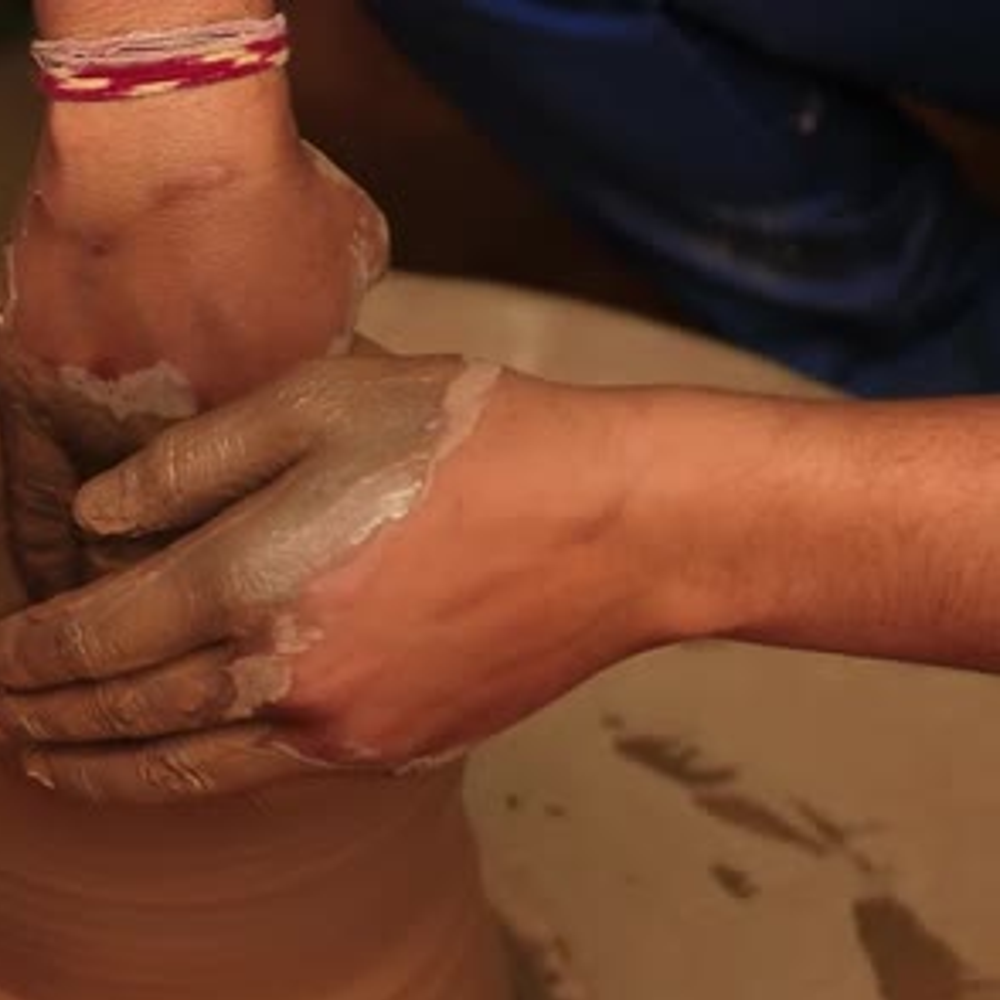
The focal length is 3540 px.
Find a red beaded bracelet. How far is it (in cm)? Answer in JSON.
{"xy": [158, 59], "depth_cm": 86.0}
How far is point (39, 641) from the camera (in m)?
0.832
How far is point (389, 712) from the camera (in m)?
0.830
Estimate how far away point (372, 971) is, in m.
0.918
